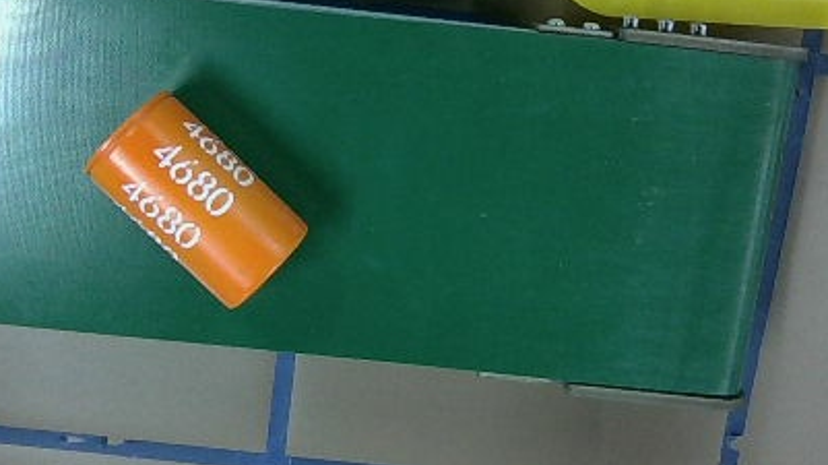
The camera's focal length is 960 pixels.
- In the real world, how wide is the orange cylinder located at column 166, row 168 in m?
- 0.046 m
- how long is the orange cylinder located at column 166, row 168
(Unit: m)
- 0.084 m
- If I'm looking through this camera, how far away is the orange cylinder located at column 166, row 168 in m?
- 0.382 m
